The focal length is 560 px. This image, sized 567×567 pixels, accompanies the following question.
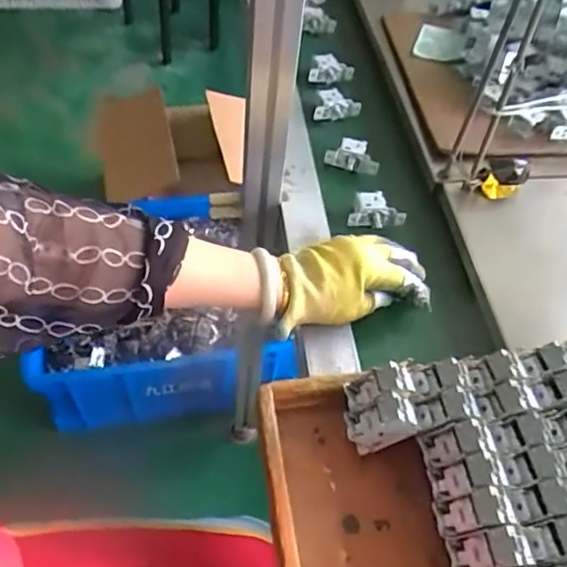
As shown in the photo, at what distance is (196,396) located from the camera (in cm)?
114.7

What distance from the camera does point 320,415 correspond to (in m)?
0.451

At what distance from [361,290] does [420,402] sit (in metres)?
0.124

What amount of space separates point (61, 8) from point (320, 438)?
2284mm

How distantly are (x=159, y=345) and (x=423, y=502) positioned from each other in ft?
2.559

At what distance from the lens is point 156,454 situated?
119.9cm

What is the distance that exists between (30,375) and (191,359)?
11.48 inches

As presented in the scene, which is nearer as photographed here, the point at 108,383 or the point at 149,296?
the point at 149,296

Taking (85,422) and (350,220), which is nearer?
(350,220)

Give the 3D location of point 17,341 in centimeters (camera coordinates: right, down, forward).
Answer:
(-20.3, 4.5, 43.1)

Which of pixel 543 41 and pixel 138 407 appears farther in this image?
pixel 138 407

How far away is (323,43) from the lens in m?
0.888

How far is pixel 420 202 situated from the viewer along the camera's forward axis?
0.687m

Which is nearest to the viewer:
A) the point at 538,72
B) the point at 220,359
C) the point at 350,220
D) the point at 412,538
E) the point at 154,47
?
the point at 412,538

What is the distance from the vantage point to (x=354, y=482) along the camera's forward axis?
0.427 metres

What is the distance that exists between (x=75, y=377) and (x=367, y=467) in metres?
0.753

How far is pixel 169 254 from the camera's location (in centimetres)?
45.1

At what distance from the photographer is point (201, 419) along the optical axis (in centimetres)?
120.6

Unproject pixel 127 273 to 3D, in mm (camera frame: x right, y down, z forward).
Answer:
(-122, -8, 443)

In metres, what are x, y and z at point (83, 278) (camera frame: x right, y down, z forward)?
(-0.152, -0.004, 0.427)

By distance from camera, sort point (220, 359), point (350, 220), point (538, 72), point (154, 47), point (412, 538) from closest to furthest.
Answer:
point (412, 538)
point (350, 220)
point (538, 72)
point (220, 359)
point (154, 47)

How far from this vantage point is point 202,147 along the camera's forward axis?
154.8cm

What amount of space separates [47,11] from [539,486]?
7.984ft
